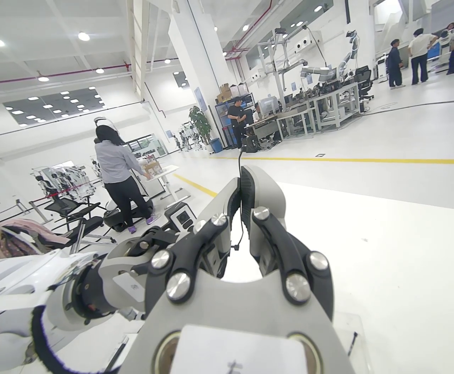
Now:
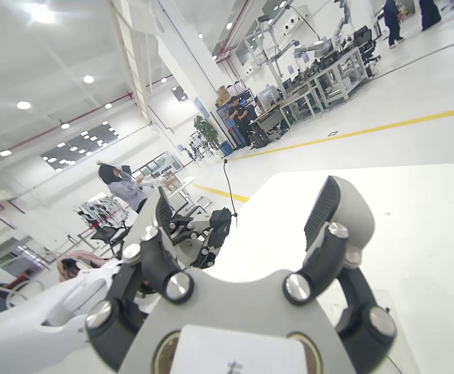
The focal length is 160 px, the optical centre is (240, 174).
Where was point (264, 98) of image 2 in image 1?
[264, 106]
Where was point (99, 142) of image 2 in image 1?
[80, 106]
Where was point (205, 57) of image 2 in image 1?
[215, 51]
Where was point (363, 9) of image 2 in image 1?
[367, 51]
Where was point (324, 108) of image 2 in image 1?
[317, 130]
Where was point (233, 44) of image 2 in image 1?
[246, 46]
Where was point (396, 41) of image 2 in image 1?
[389, 86]
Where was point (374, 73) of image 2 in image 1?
[366, 110]
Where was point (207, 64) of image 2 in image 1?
[216, 58]
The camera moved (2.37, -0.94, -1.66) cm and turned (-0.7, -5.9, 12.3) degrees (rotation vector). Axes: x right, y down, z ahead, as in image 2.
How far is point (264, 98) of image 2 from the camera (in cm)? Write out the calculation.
Match in image 1: (264, 106)
Lens distortion: small
Without the rotation = (264, 106) rotated by (0.7, 5.9, -12.3) degrees = (265, 97)
Parallax in x = 265 - 264 = 1 px, too small to triangulate
Estimated depth ≈ 419.7 cm
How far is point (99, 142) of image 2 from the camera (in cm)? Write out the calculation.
Match in image 1: (80, 106)
Lens distortion: small
Without the rotation = (80, 106) rotated by (0.7, 5.9, -12.3) degrees = (100, 141)
Parallax in x = 100 - 99 = 1 px, too small to triangulate
Estimated depth ≈ 593.4 cm
